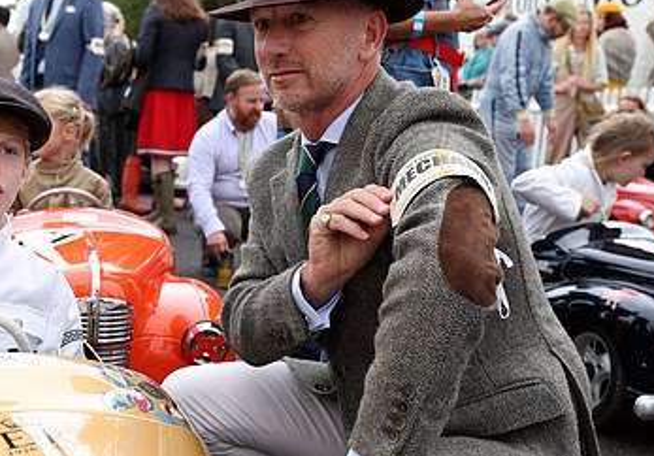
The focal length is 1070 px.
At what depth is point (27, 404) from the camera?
1.76 meters

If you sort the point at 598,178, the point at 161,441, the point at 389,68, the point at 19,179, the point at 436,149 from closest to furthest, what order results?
the point at 161,441
the point at 436,149
the point at 19,179
the point at 389,68
the point at 598,178

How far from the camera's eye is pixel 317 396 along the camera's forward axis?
9.13ft

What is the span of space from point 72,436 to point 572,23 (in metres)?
7.78

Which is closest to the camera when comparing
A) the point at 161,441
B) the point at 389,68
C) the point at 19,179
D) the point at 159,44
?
the point at 161,441

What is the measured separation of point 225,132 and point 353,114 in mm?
4884

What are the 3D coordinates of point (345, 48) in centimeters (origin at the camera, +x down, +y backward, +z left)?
(-40, -246, -4)

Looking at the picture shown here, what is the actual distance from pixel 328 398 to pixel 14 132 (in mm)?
1037

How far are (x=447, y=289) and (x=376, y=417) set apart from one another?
0.93 feet

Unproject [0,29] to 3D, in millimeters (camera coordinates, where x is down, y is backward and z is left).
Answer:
(-2248, -12037, 3682)

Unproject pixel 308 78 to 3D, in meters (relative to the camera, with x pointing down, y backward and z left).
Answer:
(-0.34, -2.44, 0.04)

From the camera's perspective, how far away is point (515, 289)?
7.67 ft

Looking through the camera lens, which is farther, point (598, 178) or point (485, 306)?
point (598, 178)

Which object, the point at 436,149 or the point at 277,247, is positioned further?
the point at 277,247

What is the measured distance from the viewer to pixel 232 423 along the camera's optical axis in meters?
2.78

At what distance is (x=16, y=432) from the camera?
167 centimetres

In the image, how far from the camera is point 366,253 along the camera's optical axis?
229 centimetres

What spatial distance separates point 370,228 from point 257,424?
79cm

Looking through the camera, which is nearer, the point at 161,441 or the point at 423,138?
the point at 161,441

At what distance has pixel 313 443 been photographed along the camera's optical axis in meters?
2.76

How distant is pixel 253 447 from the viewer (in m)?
2.81

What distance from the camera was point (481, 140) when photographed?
7.74ft

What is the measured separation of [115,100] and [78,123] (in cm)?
651
